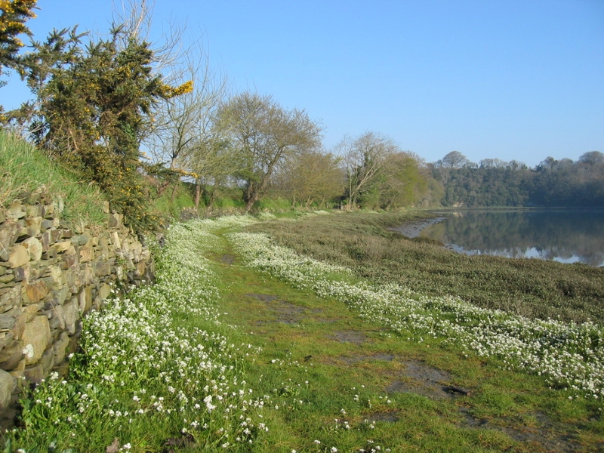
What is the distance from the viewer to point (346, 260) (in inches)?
753

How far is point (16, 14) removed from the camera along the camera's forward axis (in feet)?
26.3

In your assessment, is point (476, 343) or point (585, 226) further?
point (585, 226)

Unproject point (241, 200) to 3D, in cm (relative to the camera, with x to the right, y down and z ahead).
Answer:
(-694, -298, 4784)

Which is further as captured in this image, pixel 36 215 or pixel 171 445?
pixel 36 215

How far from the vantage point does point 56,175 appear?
7191mm

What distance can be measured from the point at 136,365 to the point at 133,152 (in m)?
6.36

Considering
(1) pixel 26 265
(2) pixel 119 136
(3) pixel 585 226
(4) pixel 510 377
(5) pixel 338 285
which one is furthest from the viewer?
(3) pixel 585 226

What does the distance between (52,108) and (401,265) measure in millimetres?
14084

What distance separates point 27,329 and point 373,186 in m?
73.6

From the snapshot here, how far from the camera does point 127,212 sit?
9.72 metres

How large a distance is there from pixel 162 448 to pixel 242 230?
85.5 feet

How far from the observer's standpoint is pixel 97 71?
9898 millimetres

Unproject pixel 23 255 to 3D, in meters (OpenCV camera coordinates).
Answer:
(-3.10, 0.32, 4.67)

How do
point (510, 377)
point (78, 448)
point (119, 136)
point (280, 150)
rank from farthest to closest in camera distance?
1. point (280, 150)
2. point (119, 136)
3. point (510, 377)
4. point (78, 448)

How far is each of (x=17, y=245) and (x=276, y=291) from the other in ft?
27.9

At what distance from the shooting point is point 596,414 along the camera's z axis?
18.4ft

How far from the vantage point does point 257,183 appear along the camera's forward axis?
46281mm

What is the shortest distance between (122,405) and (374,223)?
1969 inches

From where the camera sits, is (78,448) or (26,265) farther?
(26,265)

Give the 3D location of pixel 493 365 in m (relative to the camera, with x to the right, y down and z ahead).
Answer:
(3.36, 2.44, 7.35)

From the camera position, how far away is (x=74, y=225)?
655 centimetres

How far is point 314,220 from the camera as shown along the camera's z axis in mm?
45562
